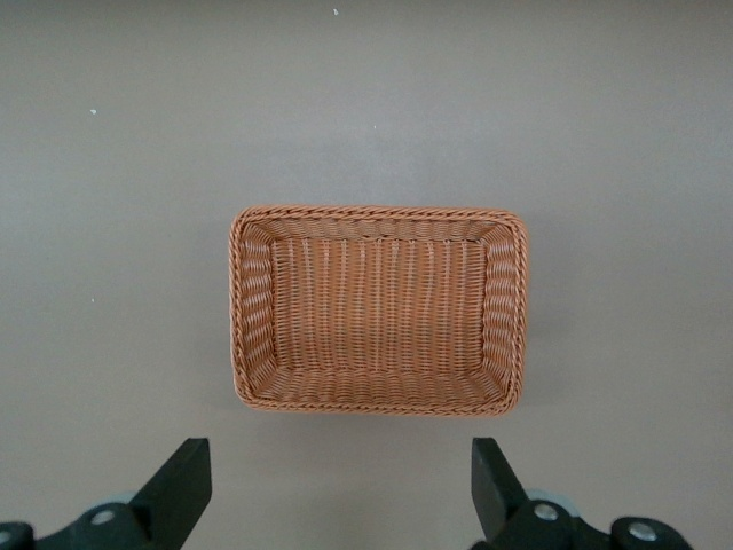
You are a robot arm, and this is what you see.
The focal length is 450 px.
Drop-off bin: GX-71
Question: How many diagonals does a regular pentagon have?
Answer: Five diagonals

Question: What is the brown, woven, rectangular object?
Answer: It is a wicker-style basket.

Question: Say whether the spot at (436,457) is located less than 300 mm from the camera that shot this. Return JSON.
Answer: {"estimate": false}

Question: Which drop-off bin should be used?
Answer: The drop-off bin is GX-71.

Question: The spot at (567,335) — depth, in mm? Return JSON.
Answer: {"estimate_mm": 574}

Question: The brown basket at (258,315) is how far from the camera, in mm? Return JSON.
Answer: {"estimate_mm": 557}

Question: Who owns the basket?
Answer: I can't tell from the photo who owns it.

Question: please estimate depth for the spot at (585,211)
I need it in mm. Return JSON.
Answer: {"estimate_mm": 556}

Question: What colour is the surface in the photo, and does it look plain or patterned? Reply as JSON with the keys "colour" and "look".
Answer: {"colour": "grey", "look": "plain"}

